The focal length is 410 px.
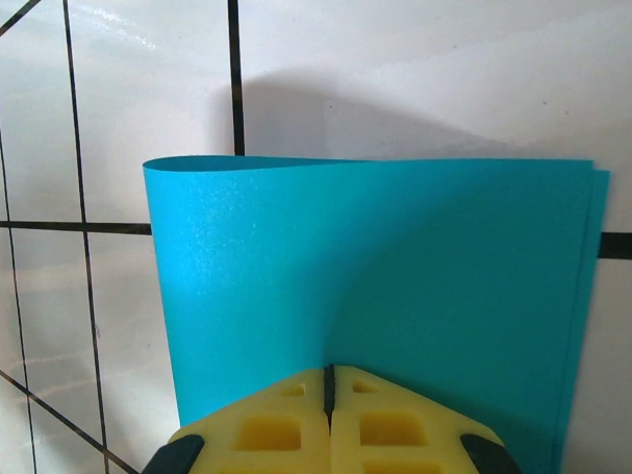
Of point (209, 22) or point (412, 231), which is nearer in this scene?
point (412, 231)

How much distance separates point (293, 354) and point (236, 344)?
1.8 centimetres

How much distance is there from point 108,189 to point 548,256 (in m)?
0.149

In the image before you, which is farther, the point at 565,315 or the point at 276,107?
the point at 276,107

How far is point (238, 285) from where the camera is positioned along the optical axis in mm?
100

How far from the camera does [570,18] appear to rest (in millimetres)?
61

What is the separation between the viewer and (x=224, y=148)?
113mm

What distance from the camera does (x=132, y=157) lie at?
0.143 metres

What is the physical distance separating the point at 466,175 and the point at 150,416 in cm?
14.4

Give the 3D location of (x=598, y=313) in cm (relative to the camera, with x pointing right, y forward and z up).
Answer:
(4.3, 6.2, -1.2)

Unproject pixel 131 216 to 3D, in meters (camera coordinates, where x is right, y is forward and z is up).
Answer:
(-0.066, 0.147, 0.007)

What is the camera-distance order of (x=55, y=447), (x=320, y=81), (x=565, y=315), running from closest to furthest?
1. (x=565, y=315)
2. (x=320, y=81)
3. (x=55, y=447)

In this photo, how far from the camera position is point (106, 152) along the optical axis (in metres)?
0.154

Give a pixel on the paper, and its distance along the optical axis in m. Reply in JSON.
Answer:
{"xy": [385, 256], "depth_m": 0.079}

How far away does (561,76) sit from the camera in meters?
0.062

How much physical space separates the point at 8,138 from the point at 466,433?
0.260 metres

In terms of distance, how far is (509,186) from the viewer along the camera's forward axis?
6.5 cm

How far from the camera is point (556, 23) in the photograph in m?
0.062
